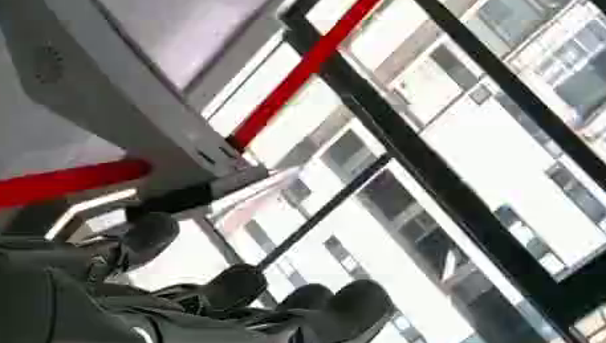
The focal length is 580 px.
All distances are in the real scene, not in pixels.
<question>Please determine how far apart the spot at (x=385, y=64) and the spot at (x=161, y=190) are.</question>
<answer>It's about 262 cm.</answer>
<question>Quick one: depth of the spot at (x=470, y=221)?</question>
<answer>348 cm from the camera.</answer>
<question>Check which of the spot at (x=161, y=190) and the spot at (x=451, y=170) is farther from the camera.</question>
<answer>The spot at (x=451, y=170) is further.</answer>
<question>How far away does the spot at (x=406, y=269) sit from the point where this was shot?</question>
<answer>377 cm.</answer>
